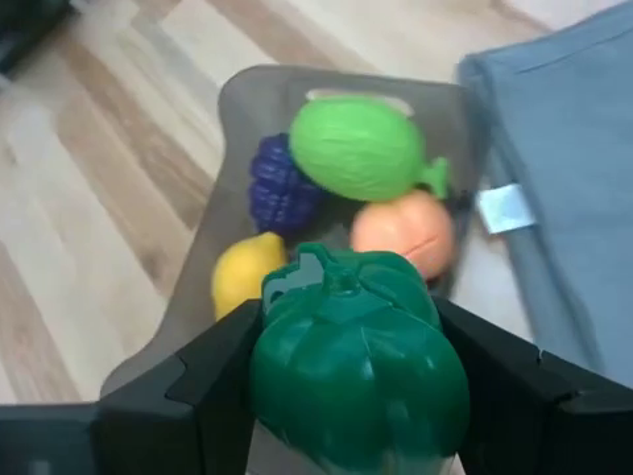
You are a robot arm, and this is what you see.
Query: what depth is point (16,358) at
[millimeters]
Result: ~312 millimeters
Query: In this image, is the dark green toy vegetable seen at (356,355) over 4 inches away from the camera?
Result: no
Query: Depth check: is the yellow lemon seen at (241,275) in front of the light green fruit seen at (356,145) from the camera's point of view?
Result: no
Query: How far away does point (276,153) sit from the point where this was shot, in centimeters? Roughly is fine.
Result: ~24 centimeters
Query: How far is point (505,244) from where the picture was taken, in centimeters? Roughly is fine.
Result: ~24 centimeters
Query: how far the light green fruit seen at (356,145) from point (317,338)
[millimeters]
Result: ~138 millimeters
